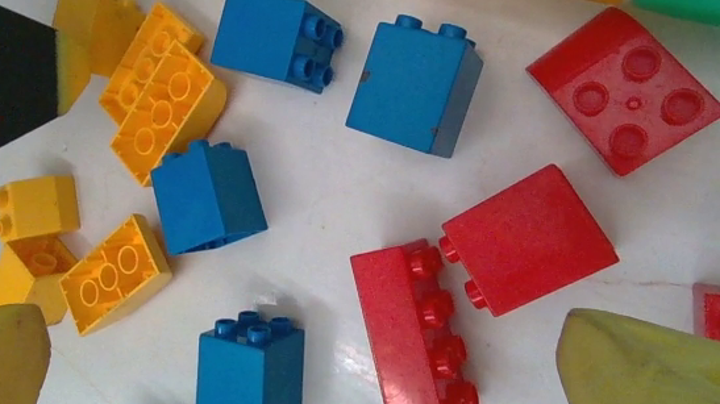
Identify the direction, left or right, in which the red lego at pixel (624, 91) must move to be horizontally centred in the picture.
left
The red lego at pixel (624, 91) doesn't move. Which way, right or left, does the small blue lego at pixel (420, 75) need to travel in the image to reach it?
right
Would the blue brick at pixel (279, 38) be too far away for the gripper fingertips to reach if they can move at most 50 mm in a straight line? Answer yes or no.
Yes
